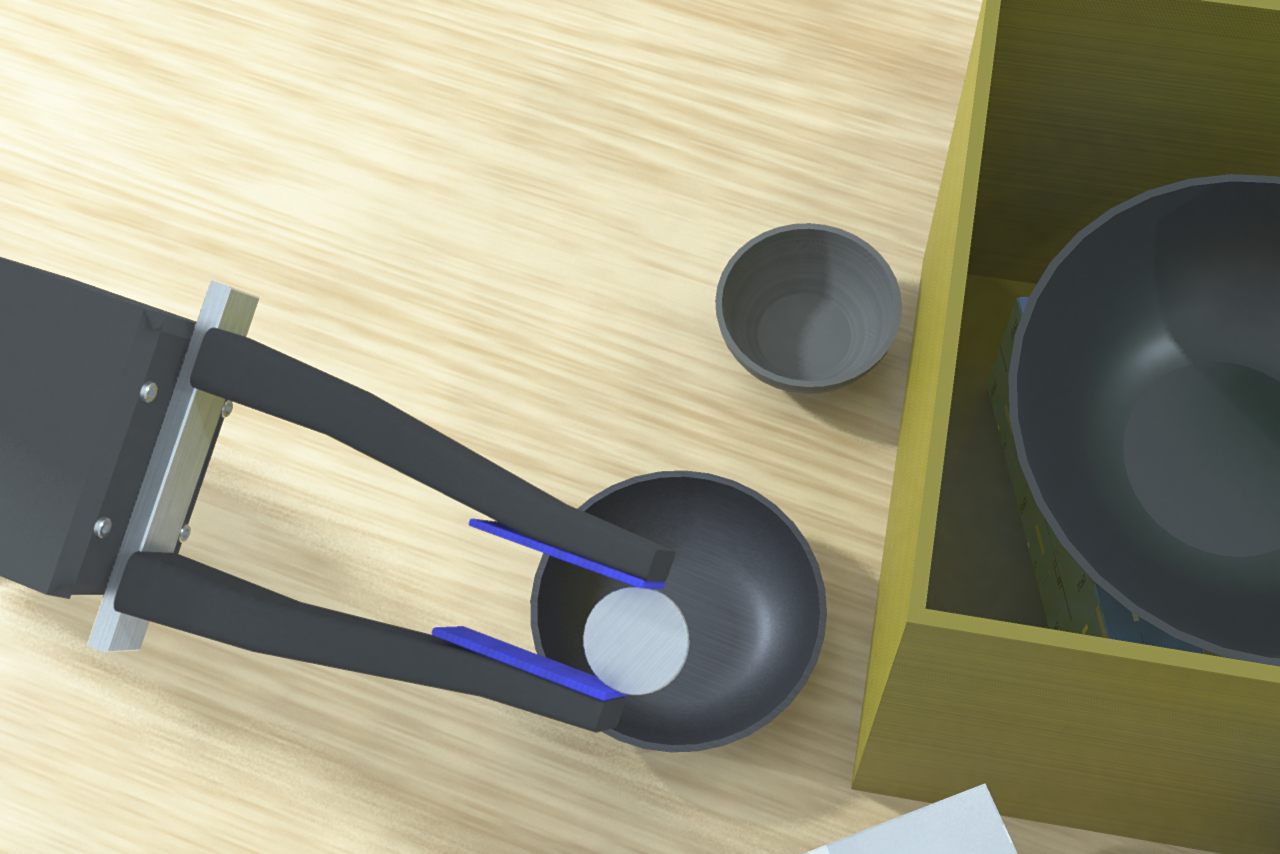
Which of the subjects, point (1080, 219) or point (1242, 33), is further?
point (1080, 219)

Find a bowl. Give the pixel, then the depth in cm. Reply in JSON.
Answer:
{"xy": [808, 307], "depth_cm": 85.3}

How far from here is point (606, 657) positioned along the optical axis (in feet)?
1.355

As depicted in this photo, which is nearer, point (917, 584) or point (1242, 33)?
point (917, 584)

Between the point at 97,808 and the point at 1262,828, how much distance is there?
477 millimetres

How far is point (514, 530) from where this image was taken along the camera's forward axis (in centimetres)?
42.2

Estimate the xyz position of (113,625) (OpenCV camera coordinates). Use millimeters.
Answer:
(-128, 48, 438)

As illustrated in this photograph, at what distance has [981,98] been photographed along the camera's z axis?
0.642 m

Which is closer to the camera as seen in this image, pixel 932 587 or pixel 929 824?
pixel 929 824

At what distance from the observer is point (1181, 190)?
26.73 inches

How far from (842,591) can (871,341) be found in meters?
0.120

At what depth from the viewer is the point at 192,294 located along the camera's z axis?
87.0 cm

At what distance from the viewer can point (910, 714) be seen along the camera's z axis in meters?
0.648

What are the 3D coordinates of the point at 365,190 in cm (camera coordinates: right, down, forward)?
(-13.6, -11.7, 89.2)

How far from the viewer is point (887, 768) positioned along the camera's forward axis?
72.0 centimetres

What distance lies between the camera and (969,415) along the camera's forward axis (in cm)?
82.8

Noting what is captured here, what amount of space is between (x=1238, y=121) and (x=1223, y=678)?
0.864 feet

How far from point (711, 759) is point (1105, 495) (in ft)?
0.667
